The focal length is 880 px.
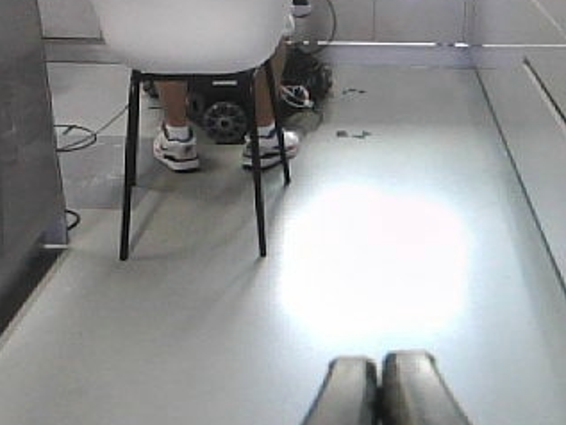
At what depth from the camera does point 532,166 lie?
2327 millimetres

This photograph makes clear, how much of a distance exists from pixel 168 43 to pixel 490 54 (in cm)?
148.0

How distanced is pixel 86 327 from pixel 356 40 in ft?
7.72

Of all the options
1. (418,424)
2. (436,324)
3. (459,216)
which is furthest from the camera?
(459,216)

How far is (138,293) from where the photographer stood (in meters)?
2.10

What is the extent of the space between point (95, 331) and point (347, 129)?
1.45 m

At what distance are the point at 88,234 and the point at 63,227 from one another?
98 millimetres

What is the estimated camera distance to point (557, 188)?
1.98 meters

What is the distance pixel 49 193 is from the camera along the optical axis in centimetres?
222.4

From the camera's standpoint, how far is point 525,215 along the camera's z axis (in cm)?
240.3

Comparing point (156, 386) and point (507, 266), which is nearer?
point (156, 386)

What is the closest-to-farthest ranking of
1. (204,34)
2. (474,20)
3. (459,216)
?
(204,34) → (459,216) → (474,20)

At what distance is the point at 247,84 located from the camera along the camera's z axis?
2346 mm

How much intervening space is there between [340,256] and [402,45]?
76.92 inches

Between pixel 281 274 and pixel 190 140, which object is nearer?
pixel 281 274

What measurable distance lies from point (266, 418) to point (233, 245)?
0.74 meters

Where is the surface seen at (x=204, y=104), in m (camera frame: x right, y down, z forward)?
(-0.269, -0.371, 3.072)

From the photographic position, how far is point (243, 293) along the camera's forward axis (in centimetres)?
207.3

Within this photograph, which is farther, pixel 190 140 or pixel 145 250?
pixel 190 140

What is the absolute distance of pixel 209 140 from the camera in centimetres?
306.4

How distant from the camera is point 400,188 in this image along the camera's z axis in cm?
261.8

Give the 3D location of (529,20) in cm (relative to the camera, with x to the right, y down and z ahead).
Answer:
(65.8, -51.5, 230.7)

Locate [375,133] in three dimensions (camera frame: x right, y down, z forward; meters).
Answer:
(0.327, -0.281, 3.105)
